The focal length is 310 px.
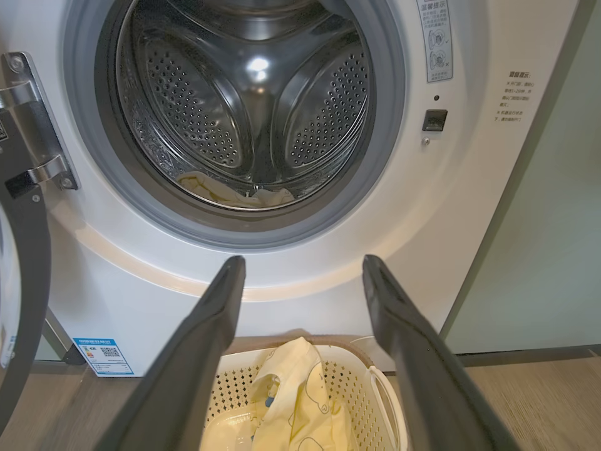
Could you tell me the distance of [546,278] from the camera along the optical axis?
1.415ft

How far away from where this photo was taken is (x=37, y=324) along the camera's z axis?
0.308 metres

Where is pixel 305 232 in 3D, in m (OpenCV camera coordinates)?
(0.007, 0.009, 0.390)

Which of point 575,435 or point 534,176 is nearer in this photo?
point 534,176

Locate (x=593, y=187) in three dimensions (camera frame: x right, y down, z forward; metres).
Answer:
(0.343, -0.044, 0.342)

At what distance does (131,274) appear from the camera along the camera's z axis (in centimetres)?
39.9

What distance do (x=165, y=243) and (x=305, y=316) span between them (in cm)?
22.3

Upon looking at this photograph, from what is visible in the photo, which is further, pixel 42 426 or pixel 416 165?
pixel 42 426

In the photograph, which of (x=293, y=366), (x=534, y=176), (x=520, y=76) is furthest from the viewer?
(x=293, y=366)

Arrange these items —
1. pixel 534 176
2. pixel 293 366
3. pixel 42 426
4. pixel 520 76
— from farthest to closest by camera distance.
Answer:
1. pixel 42 426
2. pixel 293 366
3. pixel 534 176
4. pixel 520 76

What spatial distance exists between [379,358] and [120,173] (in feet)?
1.585

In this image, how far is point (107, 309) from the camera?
44.0cm

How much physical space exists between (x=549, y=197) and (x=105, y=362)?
0.711 metres

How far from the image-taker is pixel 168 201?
37.7 centimetres

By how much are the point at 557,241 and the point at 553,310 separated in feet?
0.527

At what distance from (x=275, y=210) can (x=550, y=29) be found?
0.338 meters

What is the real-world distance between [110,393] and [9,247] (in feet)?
1.640

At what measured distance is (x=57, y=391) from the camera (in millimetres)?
571

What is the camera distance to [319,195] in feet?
1.269

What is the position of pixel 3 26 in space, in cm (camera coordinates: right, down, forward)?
(-25.6, -17.1, 24.4)

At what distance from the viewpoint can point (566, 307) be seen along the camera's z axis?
0.475 m

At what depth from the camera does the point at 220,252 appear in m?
0.407

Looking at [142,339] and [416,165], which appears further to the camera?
[142,339]
